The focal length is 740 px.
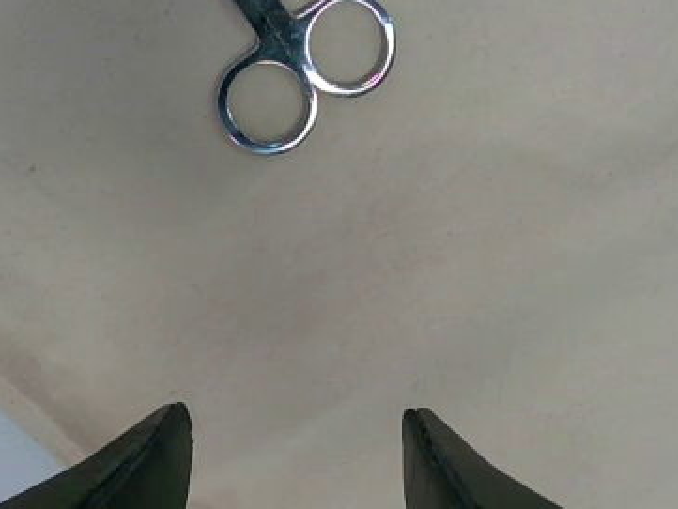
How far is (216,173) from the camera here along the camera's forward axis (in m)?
0.212

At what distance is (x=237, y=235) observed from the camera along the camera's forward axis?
22.0 centimetres

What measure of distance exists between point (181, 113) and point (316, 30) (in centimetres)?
4.2

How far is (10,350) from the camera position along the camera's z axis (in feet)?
0.703

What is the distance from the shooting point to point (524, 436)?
11.14 inches

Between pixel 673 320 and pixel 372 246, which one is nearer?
pixel 372 246

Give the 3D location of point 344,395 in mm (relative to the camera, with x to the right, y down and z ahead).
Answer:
(2, 49, 253)

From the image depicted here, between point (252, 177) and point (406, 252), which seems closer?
point (252, 177)

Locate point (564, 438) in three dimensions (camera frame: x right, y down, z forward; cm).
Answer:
(9.0, 7.3, 28.9)

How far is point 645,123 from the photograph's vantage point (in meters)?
0.242

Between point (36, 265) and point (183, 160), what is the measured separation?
51 mm

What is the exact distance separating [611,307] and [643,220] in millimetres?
33

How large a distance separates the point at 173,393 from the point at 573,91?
0.156 metres

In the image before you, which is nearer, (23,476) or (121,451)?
(121,451)

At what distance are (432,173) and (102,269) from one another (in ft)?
0.336

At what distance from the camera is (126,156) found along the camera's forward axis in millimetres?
203

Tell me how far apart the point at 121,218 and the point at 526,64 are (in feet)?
0.412

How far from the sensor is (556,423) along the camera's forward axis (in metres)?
0.285

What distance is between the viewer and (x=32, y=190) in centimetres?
20.0

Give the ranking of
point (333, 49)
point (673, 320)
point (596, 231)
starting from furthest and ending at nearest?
point (673, 320), point (596, 231), point (333, 49)

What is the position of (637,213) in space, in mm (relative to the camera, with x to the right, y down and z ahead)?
(101, -14, 255)

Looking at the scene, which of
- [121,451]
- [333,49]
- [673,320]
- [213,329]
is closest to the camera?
[121,451]

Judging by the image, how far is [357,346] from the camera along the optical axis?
0.246 m
